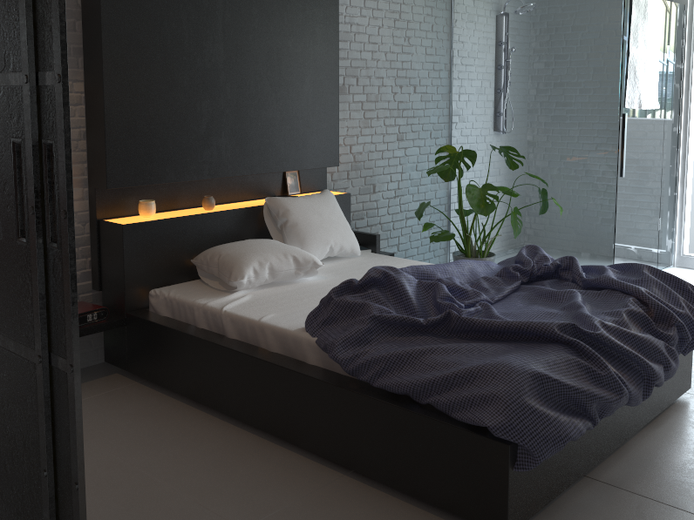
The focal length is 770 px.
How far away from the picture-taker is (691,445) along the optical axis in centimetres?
318

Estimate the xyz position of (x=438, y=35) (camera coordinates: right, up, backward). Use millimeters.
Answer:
(712, 1754, -5879)

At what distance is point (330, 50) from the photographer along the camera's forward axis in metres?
4.76

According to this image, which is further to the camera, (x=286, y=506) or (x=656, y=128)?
(x=656, y=128)

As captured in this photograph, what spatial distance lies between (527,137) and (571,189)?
0.52 metres

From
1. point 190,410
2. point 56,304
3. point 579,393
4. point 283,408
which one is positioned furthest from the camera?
point 190,410

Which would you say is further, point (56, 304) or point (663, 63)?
point (663, 63)

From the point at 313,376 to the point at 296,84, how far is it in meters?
2.21

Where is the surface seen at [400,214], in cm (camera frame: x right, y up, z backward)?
(41, 35, -584)

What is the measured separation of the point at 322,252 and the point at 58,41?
261cm

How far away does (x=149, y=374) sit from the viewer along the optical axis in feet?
12.3

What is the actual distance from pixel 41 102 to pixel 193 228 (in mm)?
2132

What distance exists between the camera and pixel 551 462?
2.65 meters

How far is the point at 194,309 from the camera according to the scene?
3601 mm

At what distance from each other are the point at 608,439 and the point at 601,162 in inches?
112

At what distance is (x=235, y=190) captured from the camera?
4508 millimetres

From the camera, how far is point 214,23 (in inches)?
161

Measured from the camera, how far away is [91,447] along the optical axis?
316 cm

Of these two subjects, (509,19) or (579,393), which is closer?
(579,393)

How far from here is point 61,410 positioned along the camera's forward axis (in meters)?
2.09

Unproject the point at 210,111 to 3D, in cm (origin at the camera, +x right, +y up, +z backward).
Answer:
(-75, 81, -415)

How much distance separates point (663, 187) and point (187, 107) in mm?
3863

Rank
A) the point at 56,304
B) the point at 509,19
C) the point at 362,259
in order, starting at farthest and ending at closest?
1. the point at 509,19
2. the point at 362,259
3. the point at 56,304
